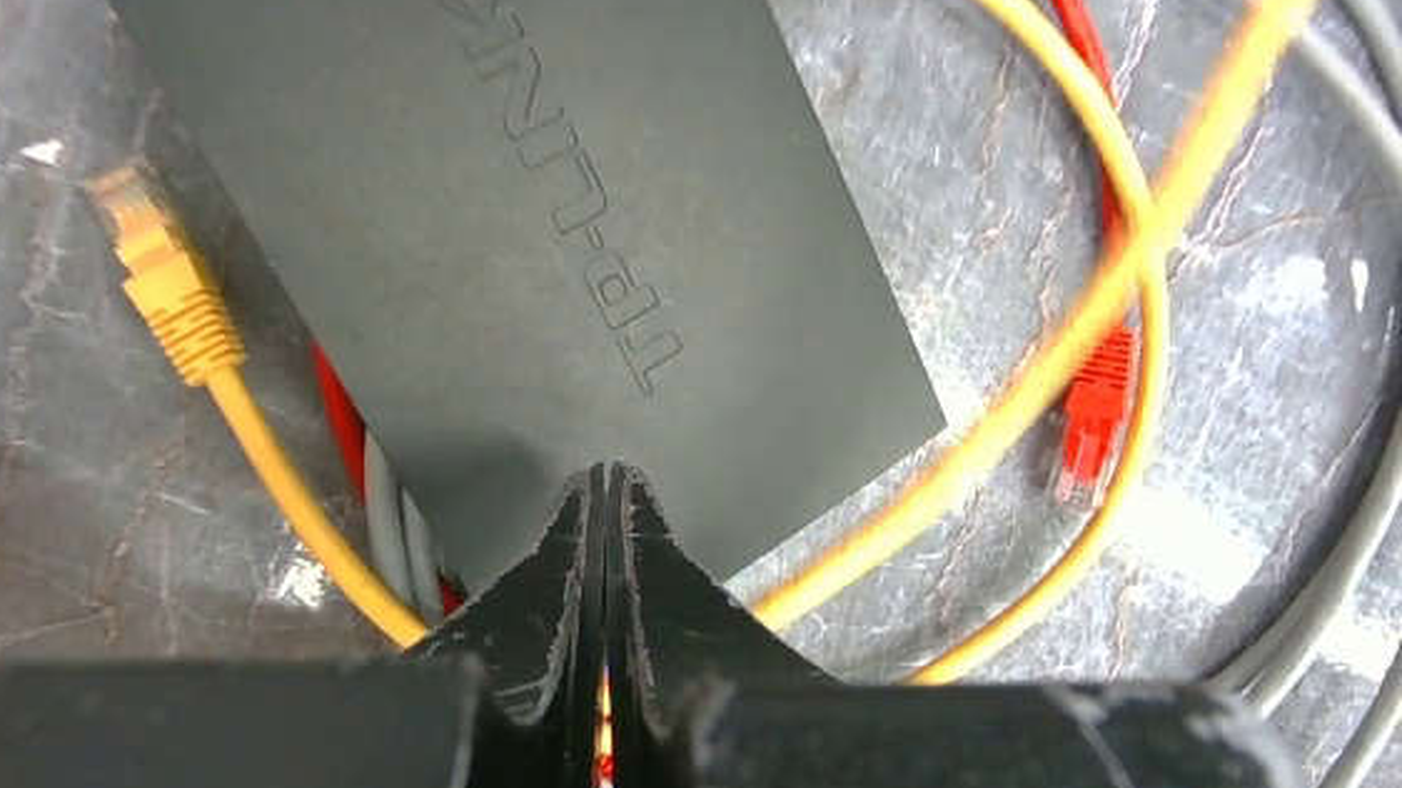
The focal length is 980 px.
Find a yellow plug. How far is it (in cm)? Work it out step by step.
Position in the image: (173, 293)
Edge pixels: (127, 294), (197, 256)
Span in pixels = sqrt((197 - 127)**2 + (294 - 256)**2) = 80 px
Actual span ~ 1.5 cm
Depth = focal length * actual span / span in pixels = 980 * 1.5 / 80 = 18.4 cm
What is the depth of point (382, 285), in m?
0.158
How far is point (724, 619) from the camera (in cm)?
9.0
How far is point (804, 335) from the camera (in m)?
0.183
